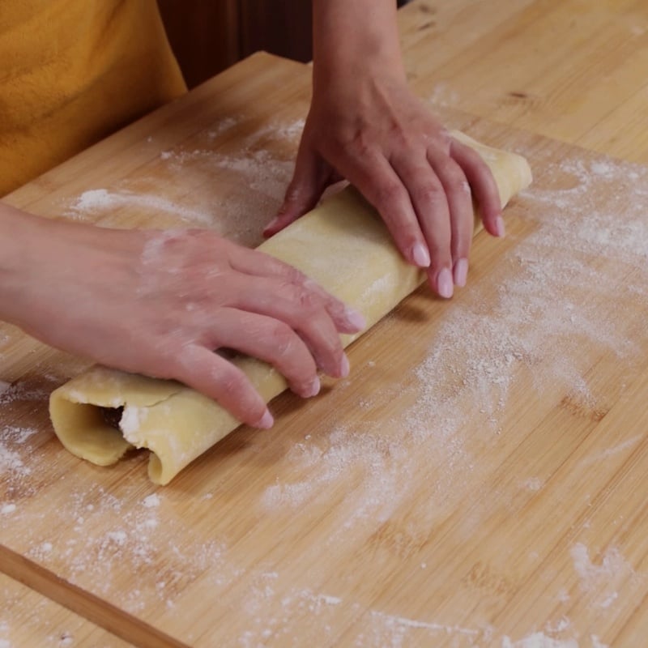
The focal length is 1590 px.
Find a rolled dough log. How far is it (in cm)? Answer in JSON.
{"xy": [202, 420], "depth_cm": 92.6}
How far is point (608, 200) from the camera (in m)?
1.16
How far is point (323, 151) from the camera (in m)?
1.12
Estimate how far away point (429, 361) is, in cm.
101.5
